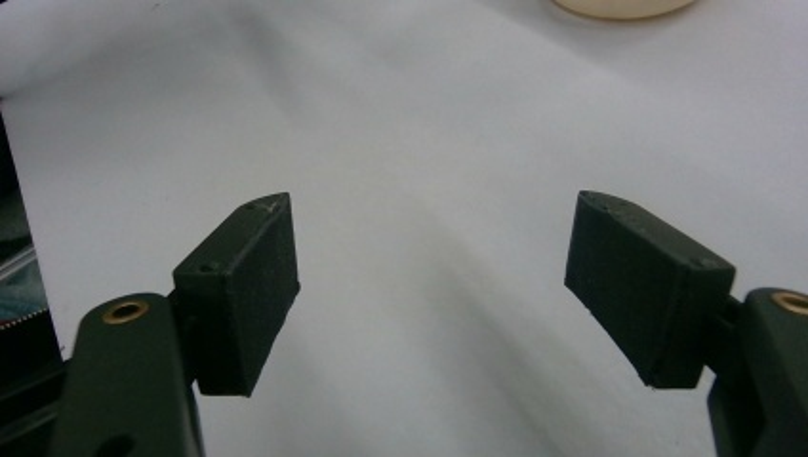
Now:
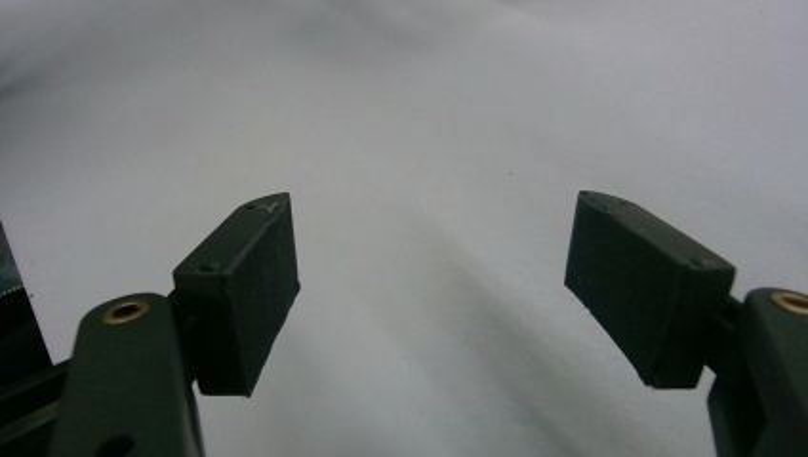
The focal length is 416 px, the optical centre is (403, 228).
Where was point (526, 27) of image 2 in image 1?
[613, 91]
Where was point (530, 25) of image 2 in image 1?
[618, 89]
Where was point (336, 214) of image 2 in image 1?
[398, 295]
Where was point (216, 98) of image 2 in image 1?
[267, 135]
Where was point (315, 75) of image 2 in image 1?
[376, 121]
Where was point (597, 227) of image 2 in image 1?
on the gripper
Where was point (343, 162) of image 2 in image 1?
[407, 232]
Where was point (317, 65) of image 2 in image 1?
[378, 110]
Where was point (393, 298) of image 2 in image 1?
[463, 411]
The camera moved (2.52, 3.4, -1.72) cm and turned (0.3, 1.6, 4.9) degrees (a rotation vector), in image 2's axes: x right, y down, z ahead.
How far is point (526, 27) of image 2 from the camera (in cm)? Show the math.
Match in image 1: (613, 91)
Lens distortion: small
With the camera's turn undone = (613, 91) rotated by (-0.3, -1.6, -4.9) degrees = (586, 79)
Disparity in x = 586 − 526 = 60 px
Pixels from centre = 586 − 403 = 183 px
Depth = (focal length × move right − pixels from centre × move ahead) / disparity = (416 × 2.52 − 183 × (-1.72)) / 60 = (1048.32 − (-314.76)) / 60 = 1363.08 / 60 = 22.7 cm
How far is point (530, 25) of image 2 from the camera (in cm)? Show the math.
Match in image 1: (618, 89)
Lens distortion: small
With the camera's turn undone = (618, 89) rotated by (-0.3, -1.6, -4.9) degrees = (591, 76)
Disparity in x = 591 − 530 = 61 px
Pixels from centre = 591 − 403 = 188 px
Depth = (focal length × move right − pixels from centre × move ahead) / disparity = (416 × 2.52 − 188 × (-1.72)) / 61 = (1048.32 − (-323.36)) / 61 = 1371.68 / 61 = 22.5 cm
